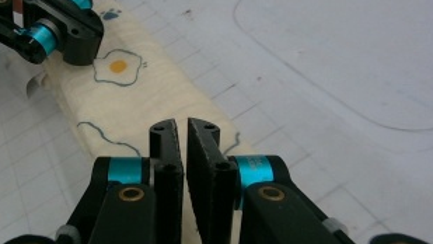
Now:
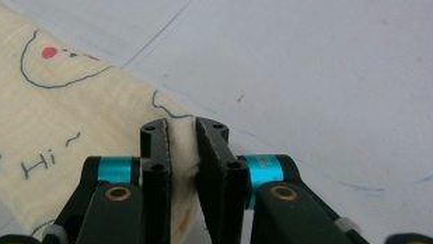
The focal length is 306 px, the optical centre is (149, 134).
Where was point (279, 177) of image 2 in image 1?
on the gripper
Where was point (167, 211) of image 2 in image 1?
on the gripper
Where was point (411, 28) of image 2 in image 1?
out of view
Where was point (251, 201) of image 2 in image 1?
on the gripper
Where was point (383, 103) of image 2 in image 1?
out of view
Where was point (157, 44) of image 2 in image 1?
out of view
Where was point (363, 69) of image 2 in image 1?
out of view
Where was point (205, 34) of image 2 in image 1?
out of view
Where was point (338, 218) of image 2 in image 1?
on the gripper
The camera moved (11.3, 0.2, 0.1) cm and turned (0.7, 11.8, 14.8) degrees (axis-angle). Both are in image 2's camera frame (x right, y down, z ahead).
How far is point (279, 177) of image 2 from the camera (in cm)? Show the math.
Same point in image 1: it moves with the camera, so can't triangulate
Depth ≈ 7.7 cm
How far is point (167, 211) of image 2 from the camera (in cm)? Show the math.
Same point in image 1: it moves with the camera, so can't triangulate
Depth ≈ 7.4 cm
